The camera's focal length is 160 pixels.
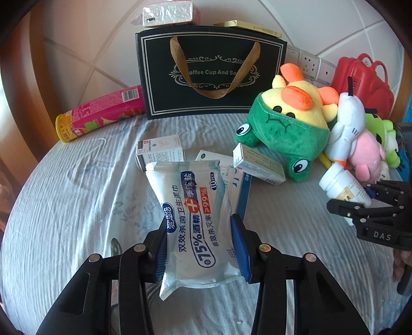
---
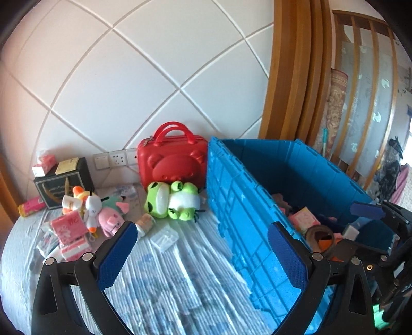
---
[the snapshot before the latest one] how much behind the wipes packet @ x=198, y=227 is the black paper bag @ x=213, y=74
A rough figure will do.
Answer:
around 5in
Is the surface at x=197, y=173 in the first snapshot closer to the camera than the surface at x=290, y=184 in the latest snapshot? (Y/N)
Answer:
Y
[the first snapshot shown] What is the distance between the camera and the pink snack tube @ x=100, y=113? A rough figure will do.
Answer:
around 10in
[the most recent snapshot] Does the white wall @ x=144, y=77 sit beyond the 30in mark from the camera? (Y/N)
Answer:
N
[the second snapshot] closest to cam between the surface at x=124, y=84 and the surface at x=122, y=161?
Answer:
the surface at x=124, y=84
